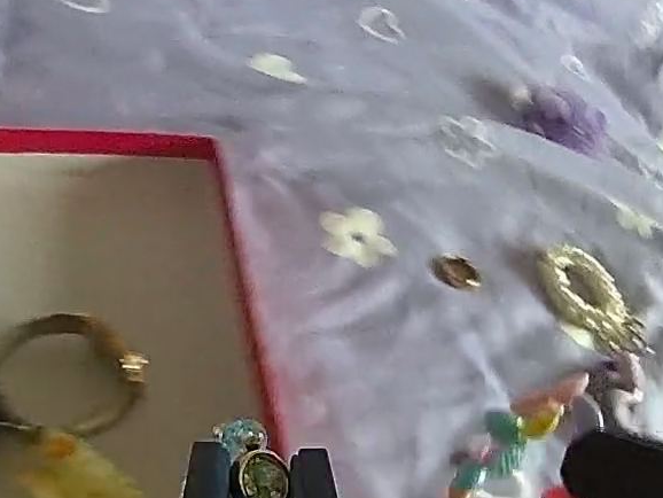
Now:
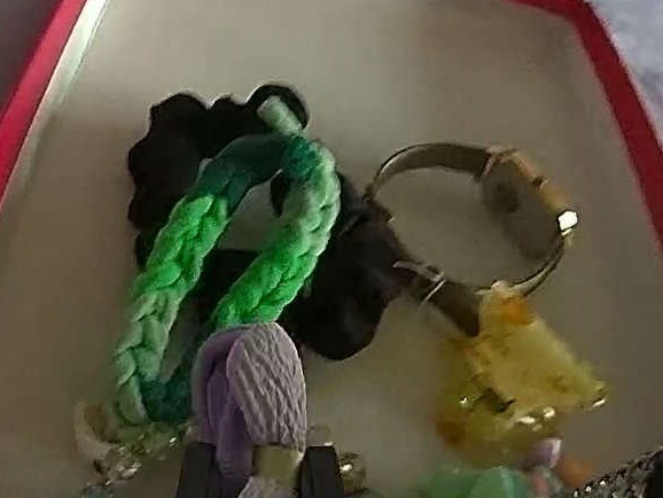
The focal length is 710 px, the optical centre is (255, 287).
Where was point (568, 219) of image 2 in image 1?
[134, 362]
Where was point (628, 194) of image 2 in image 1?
[228, 312]
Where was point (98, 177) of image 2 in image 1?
out of view
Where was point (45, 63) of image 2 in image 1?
out of view
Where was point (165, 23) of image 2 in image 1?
out of view
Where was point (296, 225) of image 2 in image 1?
out of view
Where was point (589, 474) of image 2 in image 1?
out of view
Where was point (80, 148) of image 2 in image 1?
out of view
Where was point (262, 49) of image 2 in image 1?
out of view
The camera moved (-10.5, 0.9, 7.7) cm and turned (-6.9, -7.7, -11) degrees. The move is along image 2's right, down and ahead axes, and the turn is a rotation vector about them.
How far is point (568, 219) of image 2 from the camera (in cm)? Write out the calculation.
Same point in image 1: (134, 362)
Lens distortion: too large to triangulate
Estimated depth ≈ 19.7 cm
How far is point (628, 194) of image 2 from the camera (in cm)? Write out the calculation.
Same point in image 1: (228, 312)
Lens distortion: too large to triangulate
Estimated depth ≈ 23.5 cm
